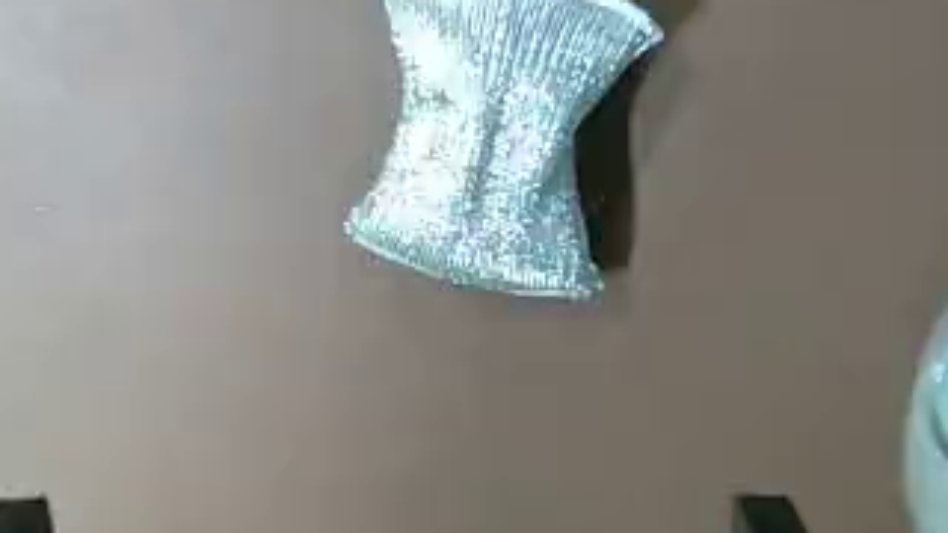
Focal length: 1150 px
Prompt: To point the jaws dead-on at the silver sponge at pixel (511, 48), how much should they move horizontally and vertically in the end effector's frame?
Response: 22 millimeters right, then 48 millimeters up

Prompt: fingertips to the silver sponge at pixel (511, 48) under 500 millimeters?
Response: yes

